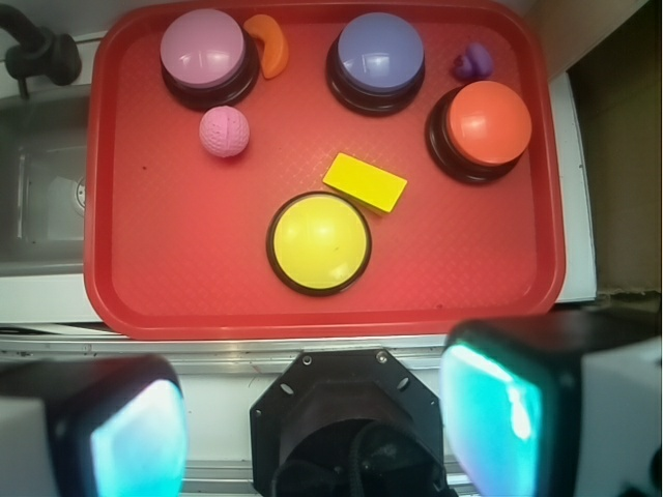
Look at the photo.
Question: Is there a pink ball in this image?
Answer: yes

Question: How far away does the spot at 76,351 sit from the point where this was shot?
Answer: 28.6 cm

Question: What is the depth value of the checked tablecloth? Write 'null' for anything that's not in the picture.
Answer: null

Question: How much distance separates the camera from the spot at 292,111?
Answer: 30.2 cm

